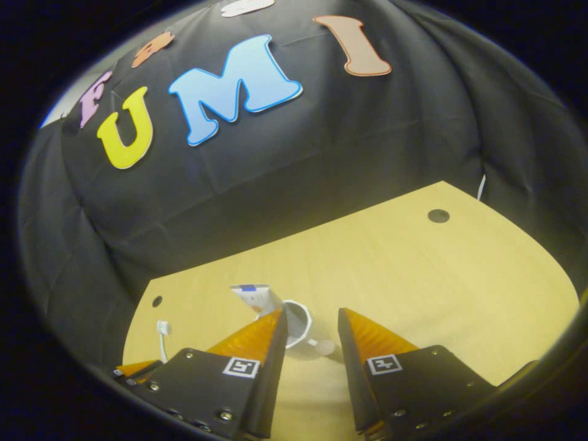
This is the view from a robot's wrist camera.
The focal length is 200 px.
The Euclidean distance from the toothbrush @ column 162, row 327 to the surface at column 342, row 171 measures 691 mm.
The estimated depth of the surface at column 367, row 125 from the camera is 431 mm.
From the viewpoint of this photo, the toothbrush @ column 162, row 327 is 367 mm away.
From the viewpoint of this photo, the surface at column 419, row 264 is 296 mm away.
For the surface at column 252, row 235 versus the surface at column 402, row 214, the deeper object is the surface at column 252, row 235.
